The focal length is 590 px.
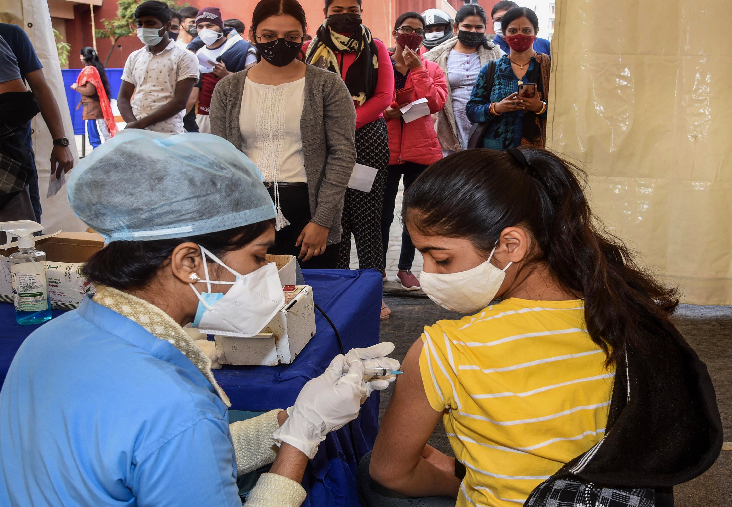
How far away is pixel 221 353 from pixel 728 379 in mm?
2369

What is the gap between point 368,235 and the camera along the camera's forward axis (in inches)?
115

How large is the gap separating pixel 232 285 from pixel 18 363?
34 centimetres

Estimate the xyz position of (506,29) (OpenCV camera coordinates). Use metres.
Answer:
(0.80, -1.27, 3.34)

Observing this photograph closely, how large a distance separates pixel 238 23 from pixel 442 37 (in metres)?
2.62

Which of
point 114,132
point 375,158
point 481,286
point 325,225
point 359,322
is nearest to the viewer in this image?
point 481,286

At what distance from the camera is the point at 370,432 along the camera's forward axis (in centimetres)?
171

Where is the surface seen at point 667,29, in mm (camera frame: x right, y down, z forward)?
(1426, -1056, 2803)

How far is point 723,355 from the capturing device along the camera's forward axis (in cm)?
285

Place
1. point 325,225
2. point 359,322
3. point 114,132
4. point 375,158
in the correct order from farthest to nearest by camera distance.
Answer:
point 114,132 > point 375,158 > point 325,225 > point 359,322

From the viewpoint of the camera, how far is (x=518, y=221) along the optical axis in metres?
1.06

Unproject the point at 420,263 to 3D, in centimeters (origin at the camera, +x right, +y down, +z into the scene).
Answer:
(42, 7, 459)

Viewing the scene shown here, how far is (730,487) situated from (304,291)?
1.60m

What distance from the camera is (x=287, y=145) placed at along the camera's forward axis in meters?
2.20

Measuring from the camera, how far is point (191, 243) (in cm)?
93

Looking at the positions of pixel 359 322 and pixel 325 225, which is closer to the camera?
pixel 359 322

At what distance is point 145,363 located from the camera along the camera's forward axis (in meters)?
0.79

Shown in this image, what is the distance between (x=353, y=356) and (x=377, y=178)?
1.83 m

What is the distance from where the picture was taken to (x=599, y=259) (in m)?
1.06

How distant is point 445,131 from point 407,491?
3.15 m

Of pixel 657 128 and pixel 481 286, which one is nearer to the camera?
pixel 481 286

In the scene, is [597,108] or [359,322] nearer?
[359,322]

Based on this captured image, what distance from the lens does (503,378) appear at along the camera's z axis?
94 centimetres
